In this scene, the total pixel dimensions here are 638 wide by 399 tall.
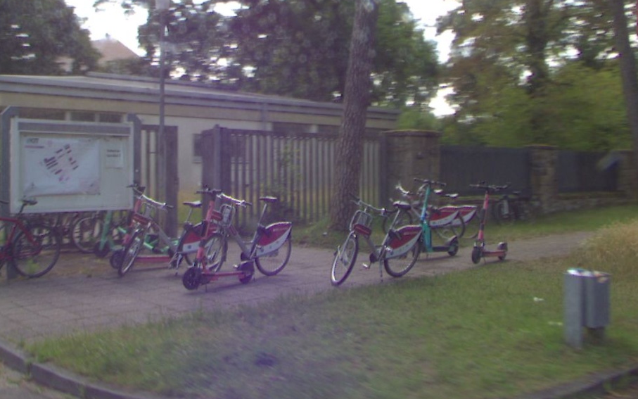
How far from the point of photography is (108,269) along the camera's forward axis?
31.9ft

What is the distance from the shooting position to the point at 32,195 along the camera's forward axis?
9.05 meters

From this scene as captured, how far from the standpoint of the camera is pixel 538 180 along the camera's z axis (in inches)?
840

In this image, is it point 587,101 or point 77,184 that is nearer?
point 77,184

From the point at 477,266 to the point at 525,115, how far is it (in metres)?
18.7

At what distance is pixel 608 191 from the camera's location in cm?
2514

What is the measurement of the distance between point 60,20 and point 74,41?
2.00m

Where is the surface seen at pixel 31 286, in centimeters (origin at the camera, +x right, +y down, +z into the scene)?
(-359, 104, 829)

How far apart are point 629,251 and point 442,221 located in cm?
368

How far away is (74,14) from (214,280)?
25321 mm

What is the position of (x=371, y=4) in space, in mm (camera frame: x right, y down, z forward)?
(949, -3483, 12846)

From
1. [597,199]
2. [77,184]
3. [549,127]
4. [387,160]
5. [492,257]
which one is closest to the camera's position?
[77,184]

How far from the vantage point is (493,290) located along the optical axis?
28.6 ft

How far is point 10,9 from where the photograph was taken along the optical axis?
93.3ft

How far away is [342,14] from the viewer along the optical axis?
33.3 meters

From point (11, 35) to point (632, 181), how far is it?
90.2 feet

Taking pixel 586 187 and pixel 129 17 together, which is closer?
pixel 586 187

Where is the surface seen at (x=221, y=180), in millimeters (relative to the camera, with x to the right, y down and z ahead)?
(-1975, -368, 13629)

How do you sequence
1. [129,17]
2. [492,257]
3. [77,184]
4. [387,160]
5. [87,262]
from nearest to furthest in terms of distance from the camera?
1. [77,184]
2. [87,262]
3. [492,257]
4. [387,160]
5. [129,17]

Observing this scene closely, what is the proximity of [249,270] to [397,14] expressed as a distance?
28.5 meters

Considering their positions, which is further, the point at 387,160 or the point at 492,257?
the point at 387,160

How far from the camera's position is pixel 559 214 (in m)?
21.7

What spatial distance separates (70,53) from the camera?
32223mm
